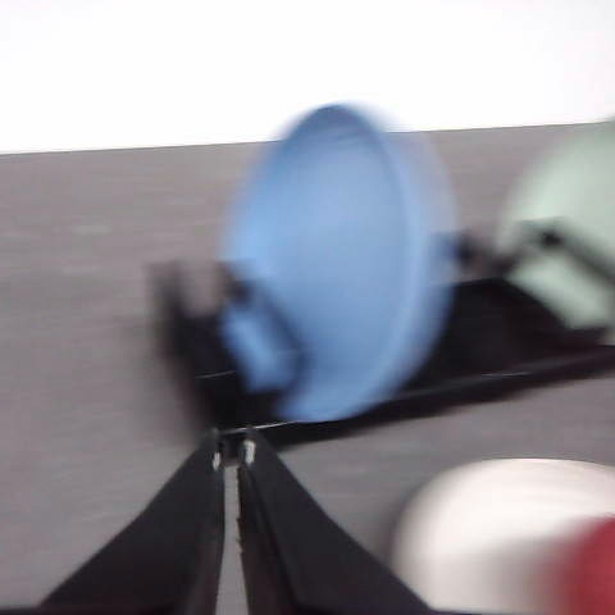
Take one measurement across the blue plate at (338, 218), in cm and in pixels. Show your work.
Physical size ≈ 18.3 cm
Edges: (334, 417), (340, 106)
Size in the image = √((340 - 334)² + (417 - 106)²) = 311 px
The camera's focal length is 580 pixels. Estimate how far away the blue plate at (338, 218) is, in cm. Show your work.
Depth = focal length × physical size / size in the image = 580 × 18.3 / 311 = 34.1 cm
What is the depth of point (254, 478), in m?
0.10
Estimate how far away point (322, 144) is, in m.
0.38
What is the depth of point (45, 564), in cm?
32.3
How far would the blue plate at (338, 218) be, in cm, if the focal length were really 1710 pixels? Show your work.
Depth = focal length × physical size / size in the image = 1710 × 18.3 / 311 = 100.6 cm
